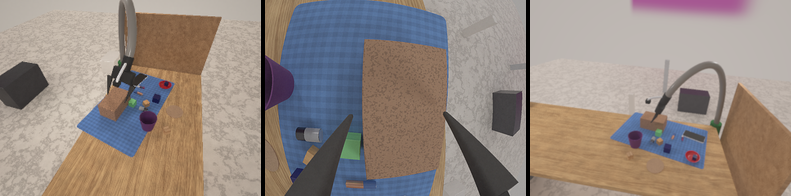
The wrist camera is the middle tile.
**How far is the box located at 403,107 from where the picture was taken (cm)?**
~14 cm

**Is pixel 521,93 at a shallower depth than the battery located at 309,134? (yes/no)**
no

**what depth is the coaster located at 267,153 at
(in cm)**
~16 cm

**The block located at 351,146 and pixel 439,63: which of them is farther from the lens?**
the block located at 351,146

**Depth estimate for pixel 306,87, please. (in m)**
~0.19 m

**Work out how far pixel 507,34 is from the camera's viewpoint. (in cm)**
~146 cm

